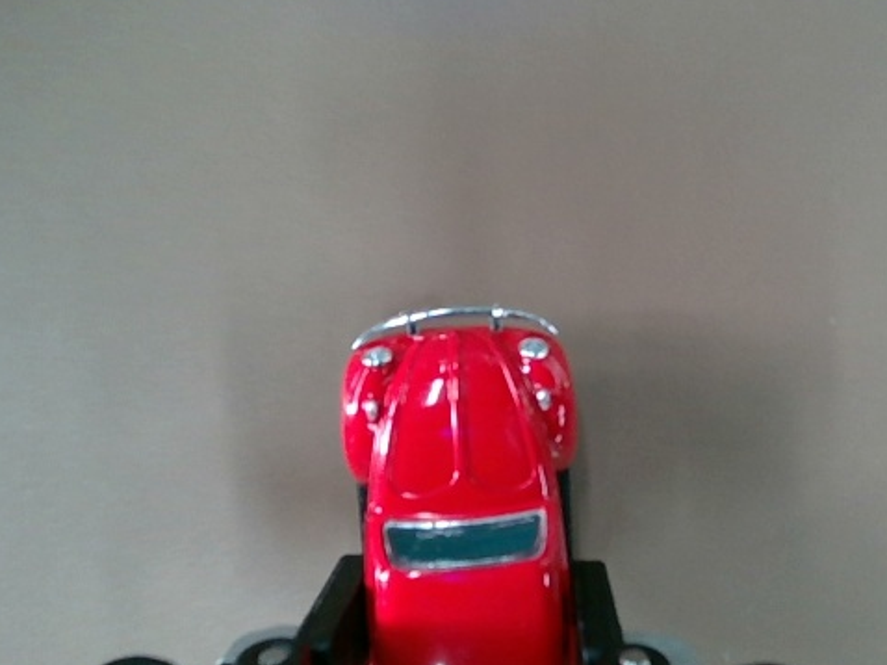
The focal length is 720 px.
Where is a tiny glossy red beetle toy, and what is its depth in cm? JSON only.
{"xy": [462, 556], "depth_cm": 13.1}
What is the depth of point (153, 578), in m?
0.18
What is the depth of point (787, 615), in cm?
19.4
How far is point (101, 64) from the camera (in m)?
0.17
